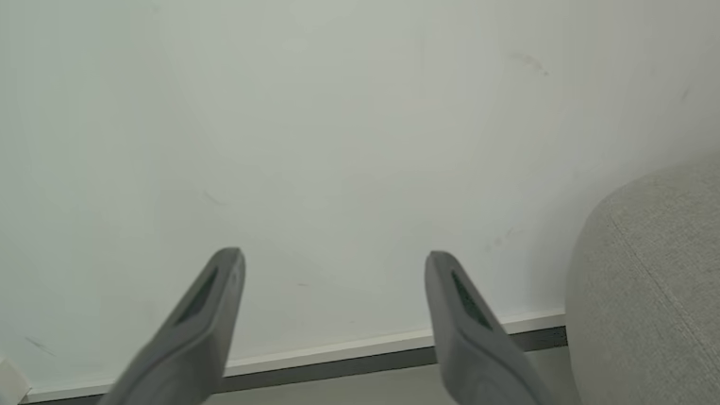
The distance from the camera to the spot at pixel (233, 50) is 53.6 cm.
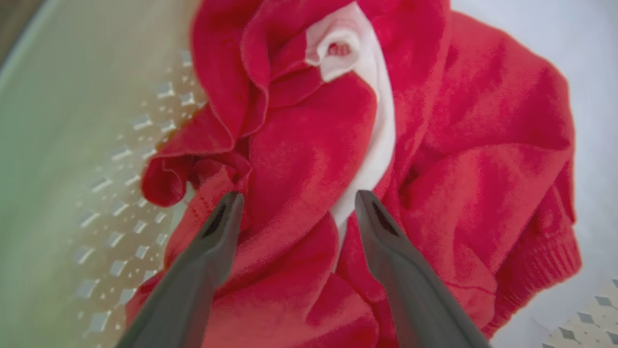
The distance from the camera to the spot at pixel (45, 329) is 18.4 cm.
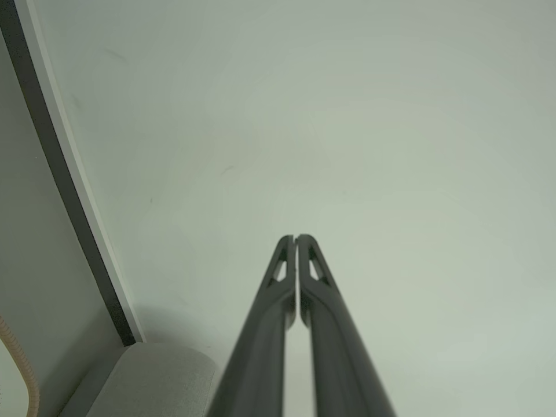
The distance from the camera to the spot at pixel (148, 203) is 62.8 cm.
